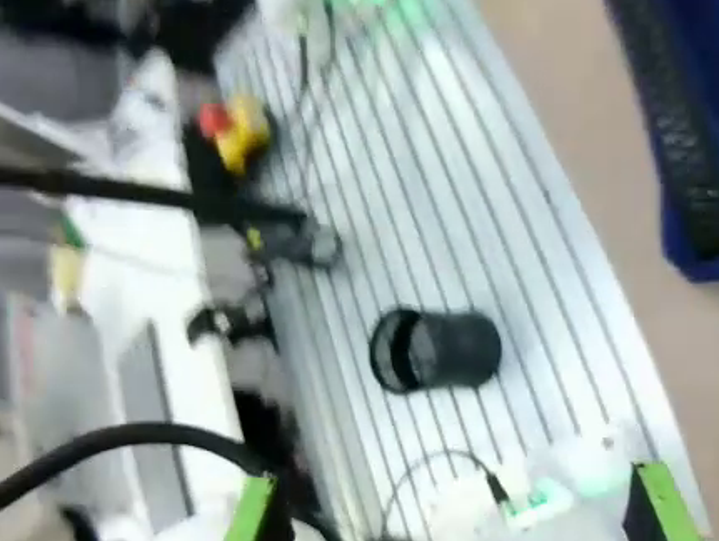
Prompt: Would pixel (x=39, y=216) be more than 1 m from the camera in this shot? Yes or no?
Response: Yes.

